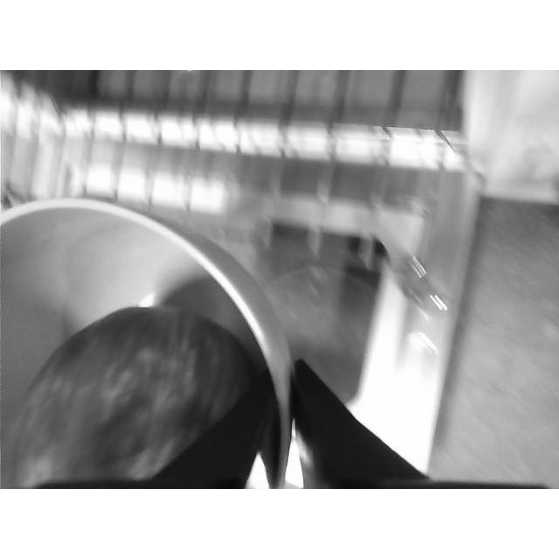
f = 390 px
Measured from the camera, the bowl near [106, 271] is 0.140 m away.
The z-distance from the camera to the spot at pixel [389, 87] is 0.211 m.
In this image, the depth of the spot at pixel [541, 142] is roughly 0.132 m.
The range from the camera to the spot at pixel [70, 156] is 0.311 m.
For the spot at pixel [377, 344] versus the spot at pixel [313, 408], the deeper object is the spot at pixel [377, 344].
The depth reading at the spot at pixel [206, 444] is 0.076 m.
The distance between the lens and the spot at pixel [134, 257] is 0.137 m.
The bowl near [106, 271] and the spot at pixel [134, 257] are 0.013 m apart.
